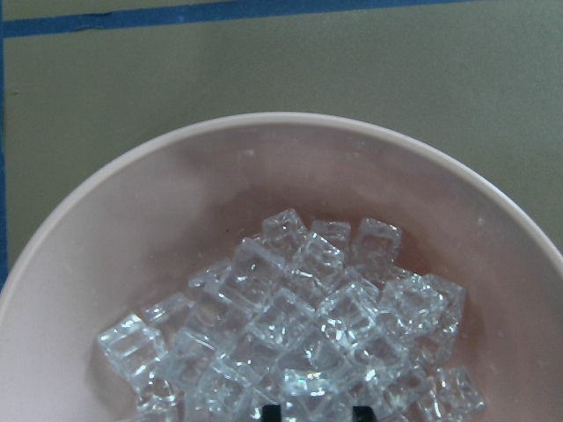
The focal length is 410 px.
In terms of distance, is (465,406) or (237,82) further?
(237,82)

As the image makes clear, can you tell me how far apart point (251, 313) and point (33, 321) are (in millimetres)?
82

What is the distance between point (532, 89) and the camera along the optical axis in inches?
8.17

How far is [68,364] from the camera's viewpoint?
16.8 cm

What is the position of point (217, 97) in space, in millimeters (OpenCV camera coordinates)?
(-36, -62, 224)

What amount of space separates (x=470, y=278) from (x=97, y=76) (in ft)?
0.72

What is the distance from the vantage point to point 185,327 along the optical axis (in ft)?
0.60

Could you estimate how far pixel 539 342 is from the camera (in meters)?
0.14

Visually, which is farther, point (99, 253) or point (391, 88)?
point (391, 88)

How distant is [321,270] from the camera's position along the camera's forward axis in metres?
0.18

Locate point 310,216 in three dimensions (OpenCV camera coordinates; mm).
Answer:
(13, 3, 196)

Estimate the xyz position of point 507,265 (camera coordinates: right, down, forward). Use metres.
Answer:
(0.076, 0.019, 0.138)

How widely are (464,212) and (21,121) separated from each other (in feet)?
0.79

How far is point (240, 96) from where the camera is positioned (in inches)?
8.78

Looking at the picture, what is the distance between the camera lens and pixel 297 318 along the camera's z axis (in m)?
0.17

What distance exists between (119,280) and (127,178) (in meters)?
0.07

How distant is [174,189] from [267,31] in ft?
0.38

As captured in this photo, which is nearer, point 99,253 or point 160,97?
point 99,253

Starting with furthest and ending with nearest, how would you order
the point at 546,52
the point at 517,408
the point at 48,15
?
the point at 48,15 > the point at 546,52 > the point at 517,408

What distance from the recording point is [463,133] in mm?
211

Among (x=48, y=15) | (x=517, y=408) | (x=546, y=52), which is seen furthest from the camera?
(x=48, y=15)

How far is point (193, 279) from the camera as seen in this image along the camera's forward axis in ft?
0.65
